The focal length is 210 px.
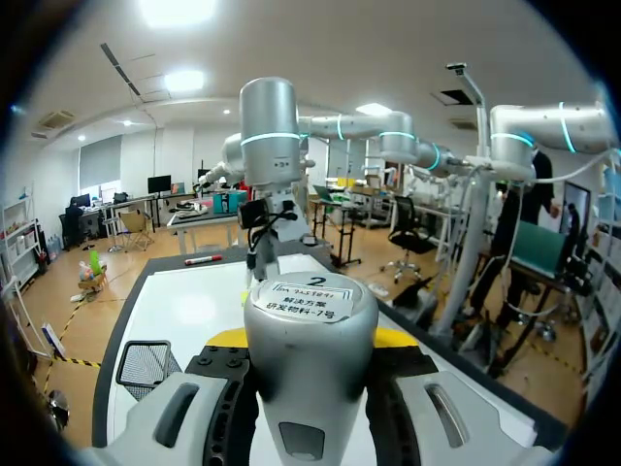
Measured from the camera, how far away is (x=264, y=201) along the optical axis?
31.7cm

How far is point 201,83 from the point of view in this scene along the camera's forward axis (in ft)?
6.856

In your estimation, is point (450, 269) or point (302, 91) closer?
point (450, 269)

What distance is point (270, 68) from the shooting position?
6.824ft

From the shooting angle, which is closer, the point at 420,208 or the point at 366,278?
the point at 366,278

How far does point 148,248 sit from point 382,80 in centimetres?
463.0

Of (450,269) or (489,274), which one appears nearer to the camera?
(489,274)

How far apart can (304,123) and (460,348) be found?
130.3 centimetres

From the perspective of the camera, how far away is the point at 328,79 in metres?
2.469

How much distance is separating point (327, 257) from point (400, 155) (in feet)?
6.035

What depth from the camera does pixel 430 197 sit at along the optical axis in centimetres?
359.7

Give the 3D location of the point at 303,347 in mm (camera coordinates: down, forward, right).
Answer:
(34, 59, -4)

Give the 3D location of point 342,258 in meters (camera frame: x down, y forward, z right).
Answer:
(0.235, 2.633, 0.341)

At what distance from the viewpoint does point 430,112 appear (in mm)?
2997

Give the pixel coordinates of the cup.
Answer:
[145, 364]

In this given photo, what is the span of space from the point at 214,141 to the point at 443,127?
5.541 meters

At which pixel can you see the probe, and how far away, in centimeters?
(310,329), 6.0 centimeters

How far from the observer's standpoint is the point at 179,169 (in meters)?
3.916

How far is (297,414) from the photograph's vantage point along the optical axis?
64mm
